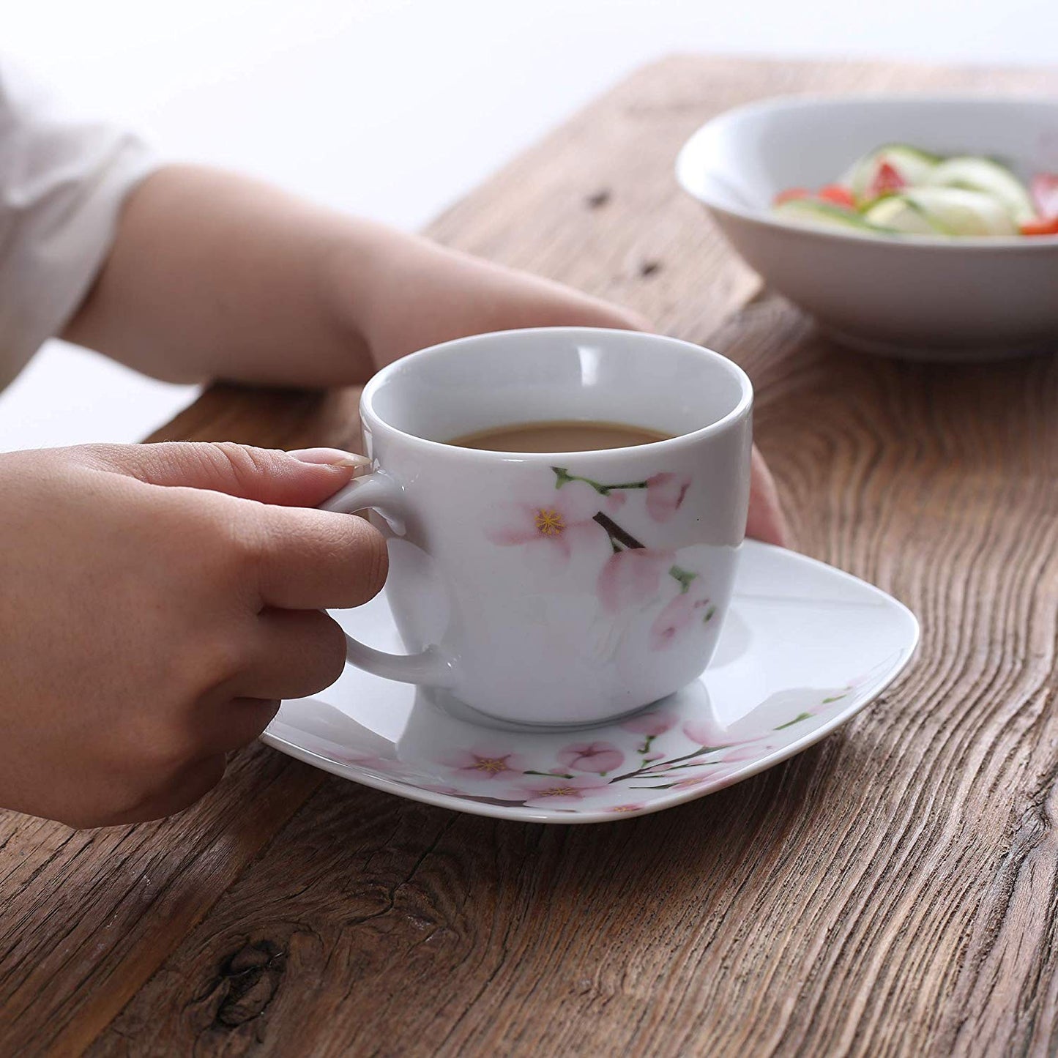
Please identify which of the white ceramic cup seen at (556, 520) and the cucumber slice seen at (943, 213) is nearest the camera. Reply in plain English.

Looks like the white ceramic cup.

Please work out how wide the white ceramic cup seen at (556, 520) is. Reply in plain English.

Roughly 8.6 cm.

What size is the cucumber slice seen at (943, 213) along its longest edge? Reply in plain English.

Best guess, 4.4 cm.

